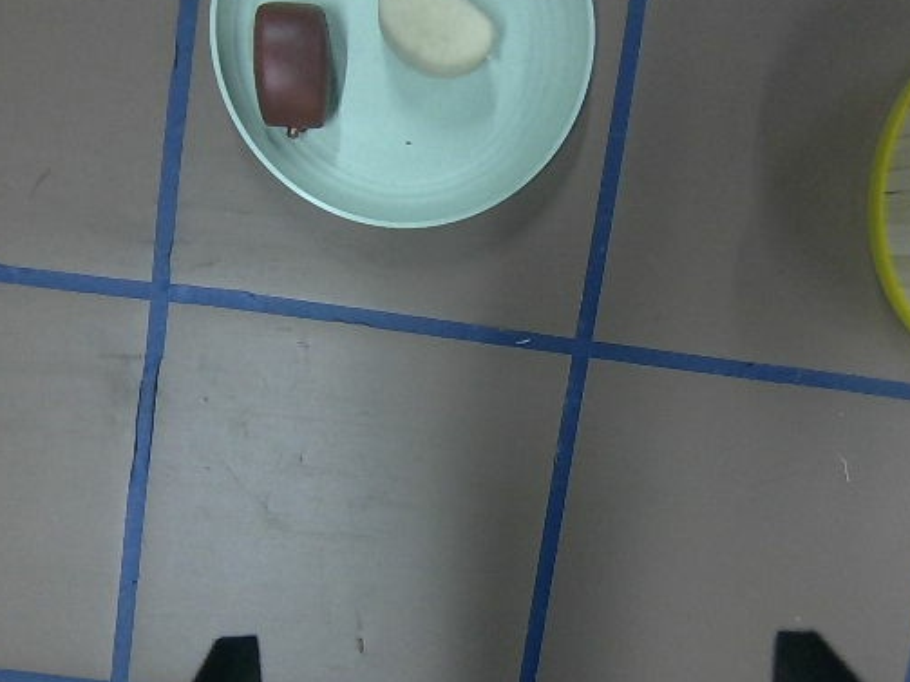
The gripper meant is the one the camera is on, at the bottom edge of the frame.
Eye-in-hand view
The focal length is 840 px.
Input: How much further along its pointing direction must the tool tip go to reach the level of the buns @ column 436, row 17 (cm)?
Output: The forward offset of the buns @ column 436, row 17 from the gripper's fingertips along the gripper's axis is 29.9cm.
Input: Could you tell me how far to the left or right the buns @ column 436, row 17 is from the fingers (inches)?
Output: The side-to-side move that centers the gripper on the buns @ column 436, row 17 is 0.7in to the left.
